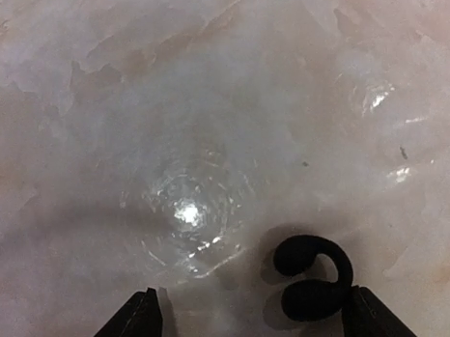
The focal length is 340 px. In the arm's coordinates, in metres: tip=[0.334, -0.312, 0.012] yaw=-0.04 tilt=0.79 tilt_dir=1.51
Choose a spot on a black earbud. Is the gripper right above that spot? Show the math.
Black earbud: pixel (310, 299)
Where the gripper would land: (250, 305)
Gap right in the picture ≈ 0.018 m
Gap up in the picture ≈ 0.002 m
Picture right, in the arm's axes = (cos(yaw), sin(yaw)) = (cos(-0.04), sin(-0.04)) = (0.999, -0.040)
Picture up, in the arm's axes = (-sin(yaw), cos(yaw)) = (0.040, 0.999)
Move = gap right × picture right + gap up × picture up = 0.018 × (0.999, -0.040) + 0.002 × (0.040, 0.999) = (0.018, 0.001) m
New position = tip + move = (0.334, -0.312) + (0.018, 0.001) = (0.352, -0.311) m
Distance to move = √(0.018² + 0.001²) = 0.018 m
Lined up (within 0.02 m)? 0.018 < 0.02, so yes
